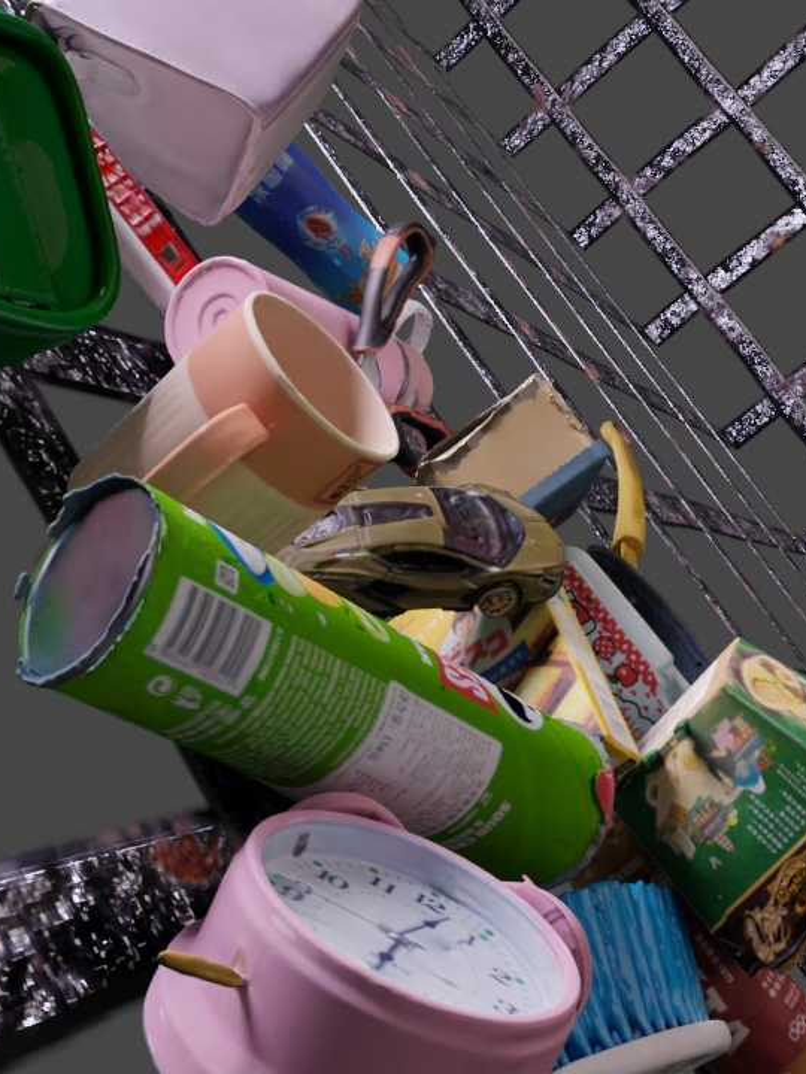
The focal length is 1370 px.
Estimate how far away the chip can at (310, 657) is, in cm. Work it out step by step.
Edges: (35, 566), (612, 812)
True span across the view ~ 21.7 cm
Span in pixels = sqrt((612 - 35)**2 + (812 - 566)**2) = 627 px
Depth = focal length * true span / span in pixels = 1370 * 21.7 / 627 = 47.4 cm
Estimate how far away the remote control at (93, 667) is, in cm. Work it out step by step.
Edges: (22, 617), (312, 778)
True span across the view ~ 12.1 cm
Span in pixels = sqrt((312 - 22)**2 + (778 - 617)**2) = 332 px
Depth = focal length * true span / span in pixels = 1370 * 12.1 / 332 = 49.9 cm
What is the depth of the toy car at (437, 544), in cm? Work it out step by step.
Edges: (276, 555), (565, 552)
True span across the view ~ 13.1 cm
Span in pixels = sqrt((565 - 276)**2 + (555 - 552)**2) = 289 px
Depth = focal length * true span / span in pixels = 1370 * 13.1 / 289 = 62.1 cm
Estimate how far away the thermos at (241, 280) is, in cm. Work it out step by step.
Edges: (163, 310), (429, 366)
True span across the view ~ 15.3 cm
Span in pixels = sqrt((429 - 163)**2 + (366 - 310)**2) = 272 px
Depth = focal length * true span / span in pixels = 1370 * 15.3 / 272 = 77.1 cm
